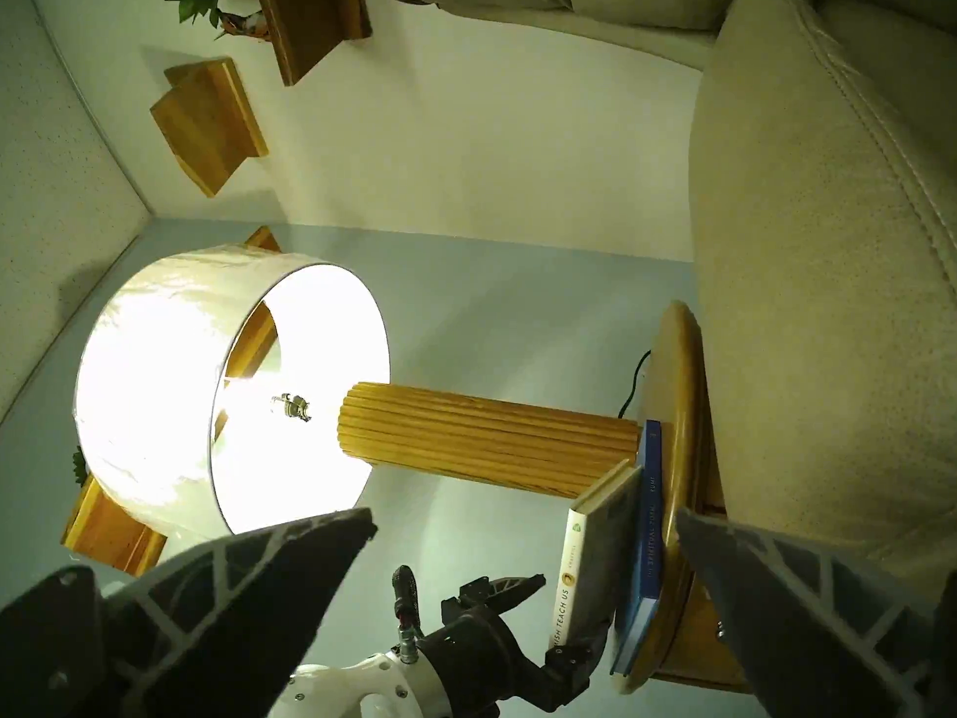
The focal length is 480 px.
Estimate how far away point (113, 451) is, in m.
0.53
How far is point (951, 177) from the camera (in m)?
0.12
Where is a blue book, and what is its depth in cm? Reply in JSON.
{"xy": [640, 599], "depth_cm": 34.4}
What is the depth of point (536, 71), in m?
1.01
